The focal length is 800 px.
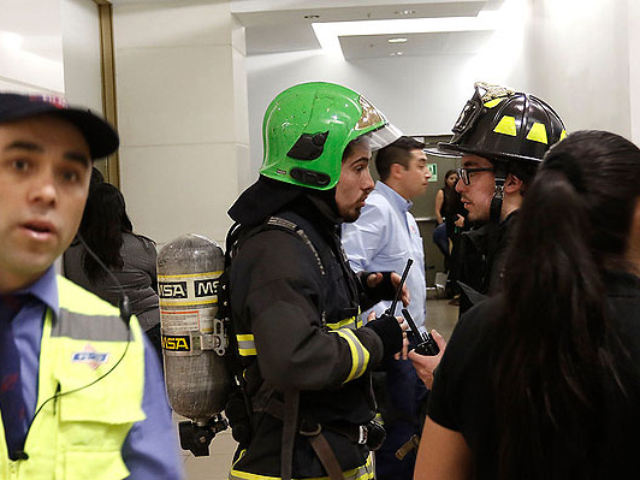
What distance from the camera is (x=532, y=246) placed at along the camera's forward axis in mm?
1225

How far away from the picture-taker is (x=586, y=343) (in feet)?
3.87

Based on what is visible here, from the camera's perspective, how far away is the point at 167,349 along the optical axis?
7.53 ft

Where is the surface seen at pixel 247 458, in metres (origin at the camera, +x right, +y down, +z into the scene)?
(-0.19, 0.58, 2.12)

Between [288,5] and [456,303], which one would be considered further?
[456,303]

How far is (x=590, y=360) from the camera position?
1.18 metres

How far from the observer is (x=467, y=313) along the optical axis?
138 centimetres

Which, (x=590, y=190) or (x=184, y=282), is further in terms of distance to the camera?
(x=184, y=282)

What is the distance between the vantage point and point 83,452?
3.78 feet

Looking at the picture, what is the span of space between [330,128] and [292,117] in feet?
0.38

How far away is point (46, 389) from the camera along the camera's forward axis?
1.15 meters

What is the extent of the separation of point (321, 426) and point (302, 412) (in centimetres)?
7

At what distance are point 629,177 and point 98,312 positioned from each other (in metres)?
0.88

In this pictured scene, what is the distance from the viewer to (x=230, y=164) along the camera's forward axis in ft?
28.1

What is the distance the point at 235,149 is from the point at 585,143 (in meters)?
7.42

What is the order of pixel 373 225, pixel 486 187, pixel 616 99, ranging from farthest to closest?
1. pixel 616 99
2. pixel 373 225
3. pixel 486 187

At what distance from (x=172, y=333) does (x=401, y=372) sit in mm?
866

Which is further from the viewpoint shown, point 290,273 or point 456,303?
point 456,303

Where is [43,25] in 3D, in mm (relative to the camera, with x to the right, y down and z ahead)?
(-1618, -1257, 4780)

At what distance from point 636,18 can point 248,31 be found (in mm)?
6139

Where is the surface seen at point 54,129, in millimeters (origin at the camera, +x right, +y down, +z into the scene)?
(-379, -159, 1165)

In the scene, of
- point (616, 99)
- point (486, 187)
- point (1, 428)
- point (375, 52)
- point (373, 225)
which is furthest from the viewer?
point (375, 52)

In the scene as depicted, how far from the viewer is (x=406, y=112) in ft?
39.9
